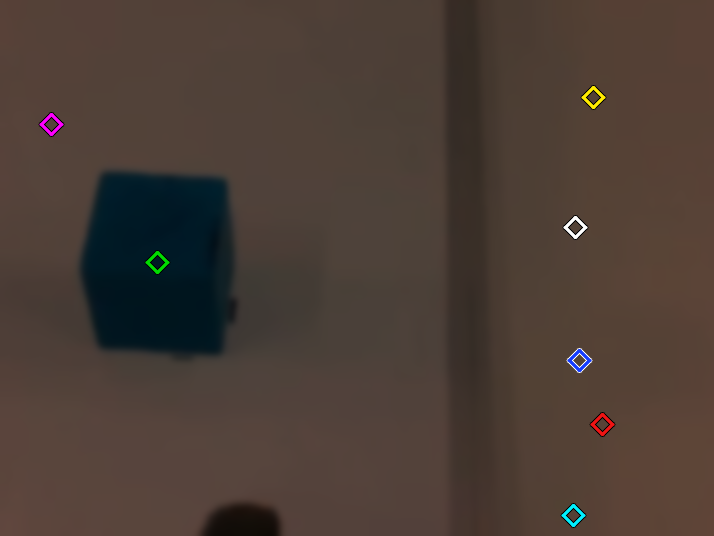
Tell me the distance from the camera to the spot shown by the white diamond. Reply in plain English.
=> Looking through the camera, the spot shown by the white diamond is about 51.2 cm away.
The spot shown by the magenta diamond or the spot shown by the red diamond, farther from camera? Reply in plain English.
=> From the camera's viewpoint, the farther of the spot shown by the magenta diamond and the spot shown by the red diamond is the spot shown by the magenta diamond.
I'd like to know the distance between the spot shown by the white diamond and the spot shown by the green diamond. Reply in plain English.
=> Between the spot shown by the white diamond and the spot shown by the green diamond, the distance is 18.9 cm.
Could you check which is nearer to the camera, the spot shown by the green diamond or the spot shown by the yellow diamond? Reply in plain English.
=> Of the spot shown by the yellow diamond and the spot shown by the green diamond, the one nearer the lens is the spot shown by the green diamond.
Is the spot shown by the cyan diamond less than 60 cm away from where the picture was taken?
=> Yes.
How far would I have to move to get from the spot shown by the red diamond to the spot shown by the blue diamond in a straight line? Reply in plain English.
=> Going straight from the spot shown by the red diamond to the spot shown by the blue diamond covers 3.0 cm.
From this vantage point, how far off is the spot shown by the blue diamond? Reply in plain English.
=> The distance from the camera to the spot shown by the blue diamond is 46.6 cm.
